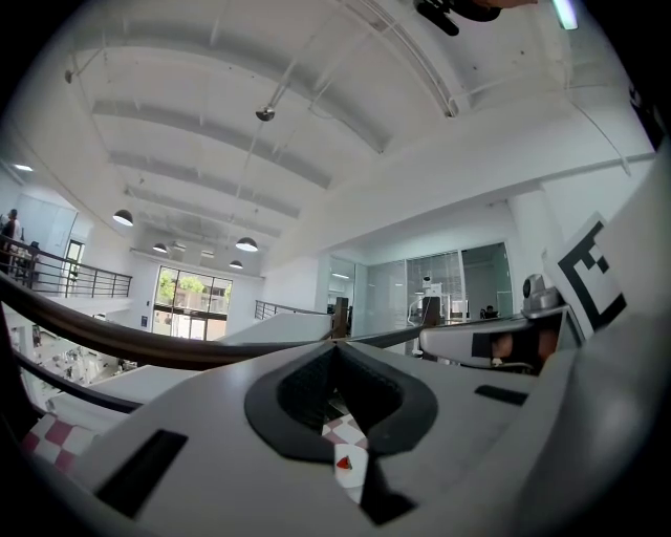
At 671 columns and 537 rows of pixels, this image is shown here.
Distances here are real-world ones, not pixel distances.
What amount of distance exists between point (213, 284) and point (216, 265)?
1.131 m

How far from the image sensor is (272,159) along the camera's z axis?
2.701m

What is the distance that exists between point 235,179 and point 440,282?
5.482 metres

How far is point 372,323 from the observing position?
13.863ft

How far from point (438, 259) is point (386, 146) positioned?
261.2 centimetres

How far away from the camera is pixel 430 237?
10.120 feet

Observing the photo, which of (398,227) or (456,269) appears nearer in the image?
(398,227)

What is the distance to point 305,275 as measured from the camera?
4.048 m

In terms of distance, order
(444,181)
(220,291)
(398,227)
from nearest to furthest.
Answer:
(444,181) < (398,227) < (220,291)

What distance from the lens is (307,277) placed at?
394.8cm

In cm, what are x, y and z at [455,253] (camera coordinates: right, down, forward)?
(263.4, -29.6, 296.4)

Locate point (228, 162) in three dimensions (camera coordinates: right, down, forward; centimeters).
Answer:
(-237.4, -233.8, 275.2)

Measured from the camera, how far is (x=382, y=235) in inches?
90.99

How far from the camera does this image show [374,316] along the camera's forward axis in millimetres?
4250

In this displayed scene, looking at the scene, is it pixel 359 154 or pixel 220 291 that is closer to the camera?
pixel 359 154

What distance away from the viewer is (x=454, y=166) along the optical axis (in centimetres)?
133.6

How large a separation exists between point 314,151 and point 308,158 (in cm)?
22.6
